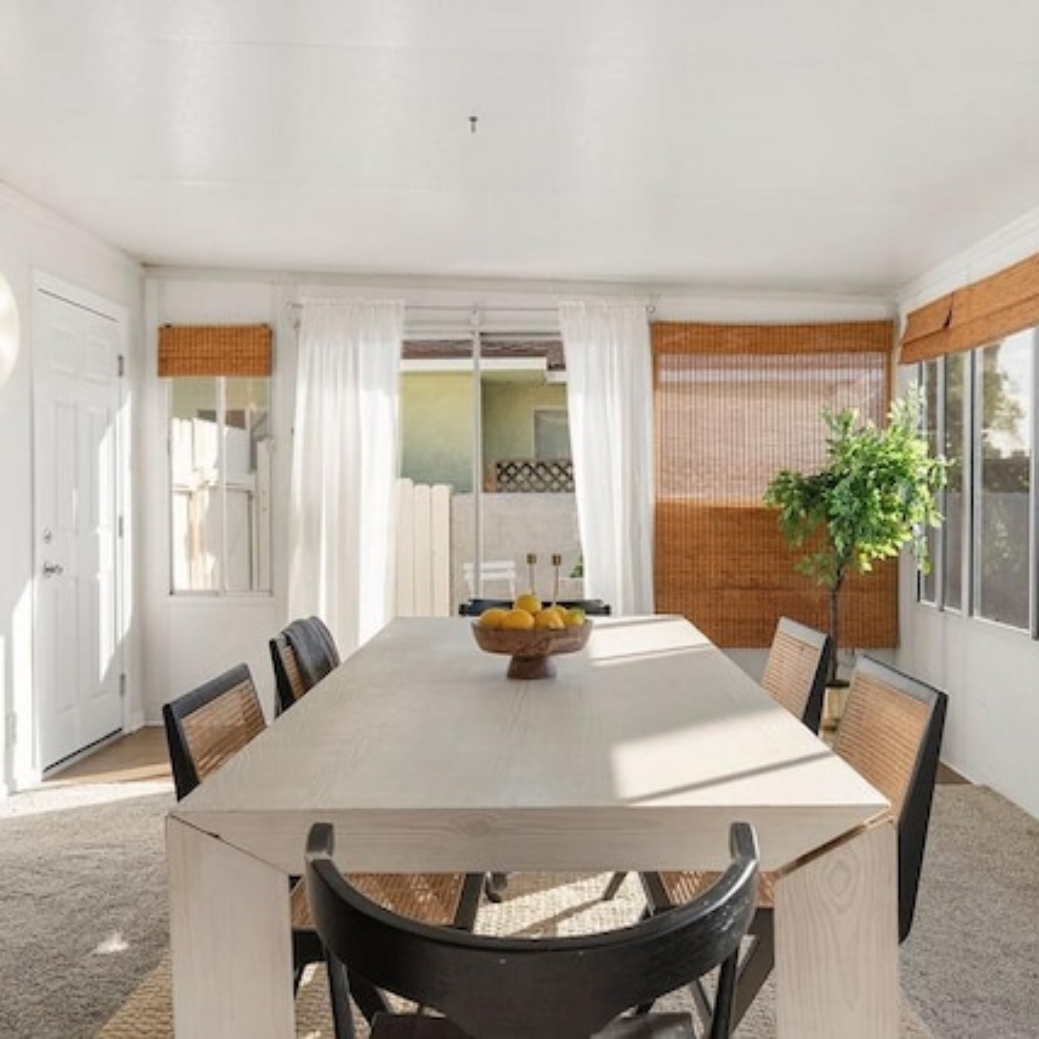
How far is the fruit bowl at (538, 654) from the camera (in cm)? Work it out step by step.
Edges: (473, 636), (590, 635)
True size ~ 27.3 cm
Size in the image = sqrt((590 - 473)**2 + (636 - 635)**2) = 117 px
Focal length ~ 1060 px
Distance from the camera = focal length * true size / size in the image = 1060 * 27.3 / 117 = 247.3 cm
